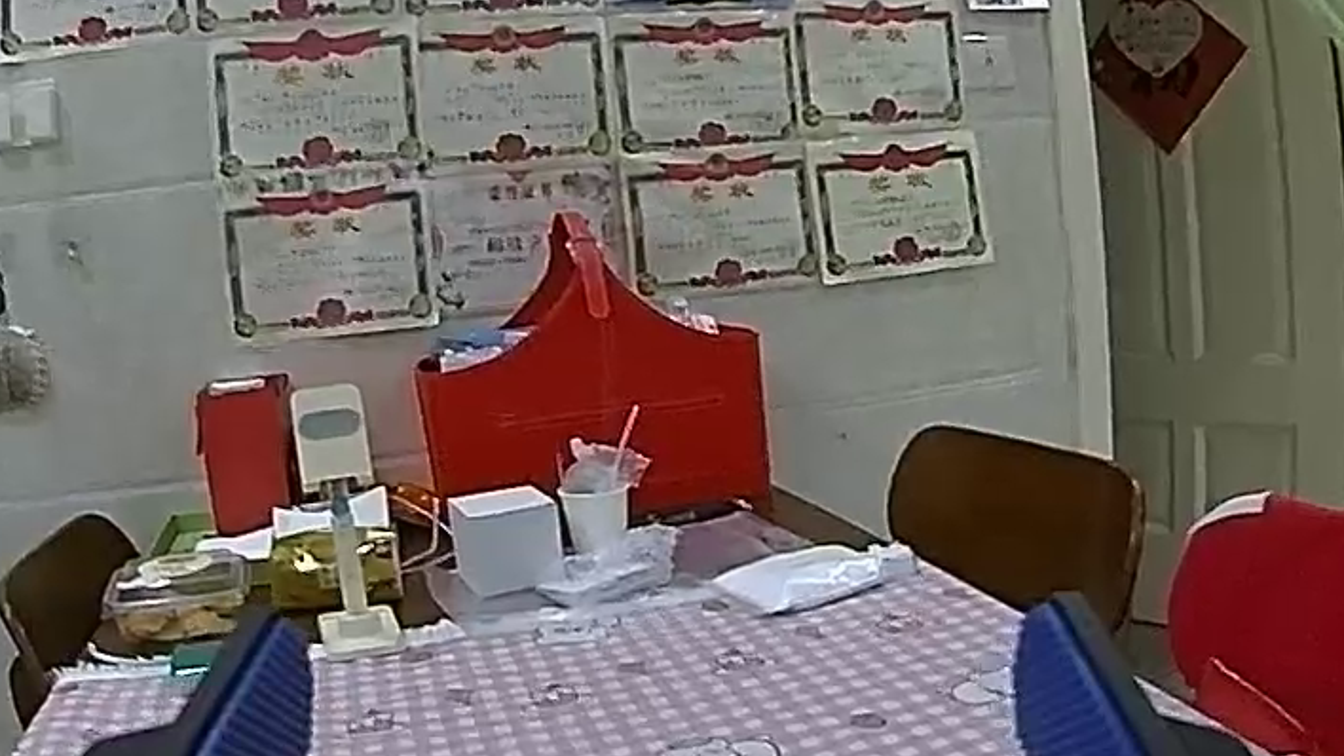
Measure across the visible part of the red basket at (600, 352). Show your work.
Physical size ≈ 41.8 cm
Edge pixels: (415, 381), (757, 350)
Size in the image = √((757 - 415)² + (381 - 350)²) = 343 px
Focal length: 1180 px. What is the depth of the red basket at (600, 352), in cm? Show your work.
Depth = focal length · physical size / size in the image = 1180 · 41.8 / 343 = 143.8 cm
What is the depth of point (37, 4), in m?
1.391
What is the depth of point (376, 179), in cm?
152.8
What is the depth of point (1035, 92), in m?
1.790
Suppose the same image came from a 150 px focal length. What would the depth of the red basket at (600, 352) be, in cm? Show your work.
Depth = focal length · physical size / size in the image = 150 · 41.8 / 343 = 18.3 cm
